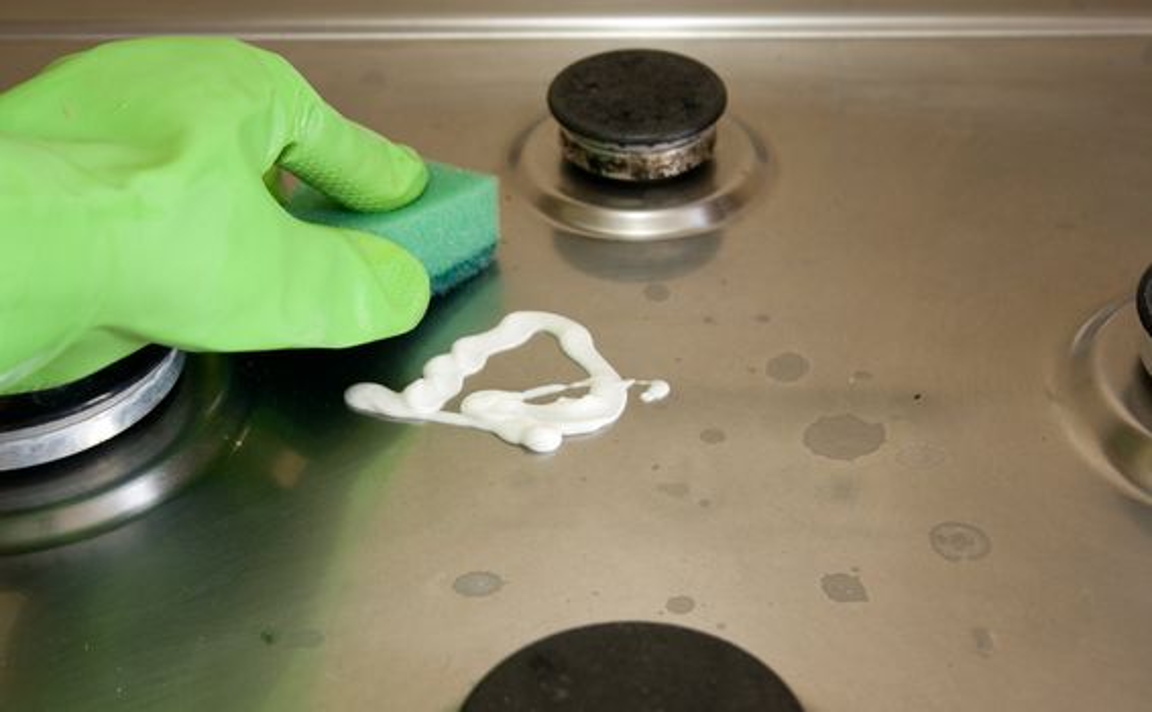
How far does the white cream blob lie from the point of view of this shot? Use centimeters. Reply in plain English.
From the lens, the white cream blob is about 80.3 cm away.
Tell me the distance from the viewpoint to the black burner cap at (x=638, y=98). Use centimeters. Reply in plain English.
From where the picture was taken, the black burner cap at (x=638, y=98) is about 89.3 cm away.
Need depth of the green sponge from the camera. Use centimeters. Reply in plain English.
From where the picture was taken, the green sponge is about 82.6 cm away.
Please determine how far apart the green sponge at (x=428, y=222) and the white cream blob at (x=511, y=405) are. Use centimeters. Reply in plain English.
The estimated distance from the white cream blob at (x=511, y=405) to the green sponge at (x=428, y=222) is 7.7 cm.
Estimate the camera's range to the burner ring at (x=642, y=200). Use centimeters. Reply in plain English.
From the lens, the burner ring at (x=642, y=200) is about 89.7 cm away.
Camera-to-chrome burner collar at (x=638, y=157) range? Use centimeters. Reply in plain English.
The depth at the chrome burner collar at (x=638, y=157) is 88.3 cm.
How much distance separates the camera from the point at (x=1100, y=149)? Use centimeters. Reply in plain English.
The point at (x=1100, y=149) sits 92.9 cm from the camera.
